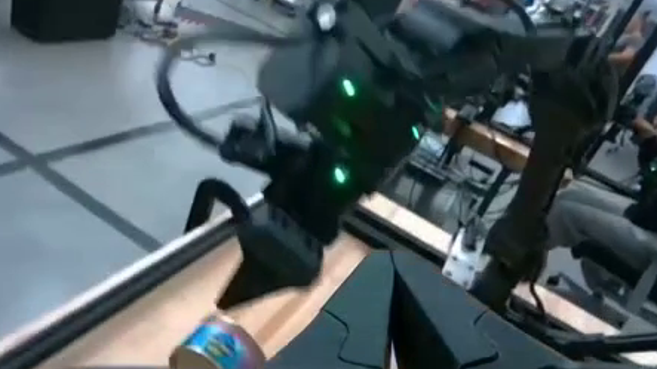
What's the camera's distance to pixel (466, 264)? The distance from the camera to pixel (466, 264) is 0.79 meters.
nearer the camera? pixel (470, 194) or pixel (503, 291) Comparing pixel (470, 194) with pixel (503, 291), the nearer to the camera is pixel (503, 291).
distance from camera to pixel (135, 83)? Pixel (135, 83) sits 2.94 meters from the camera.
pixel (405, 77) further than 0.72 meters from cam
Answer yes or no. No.
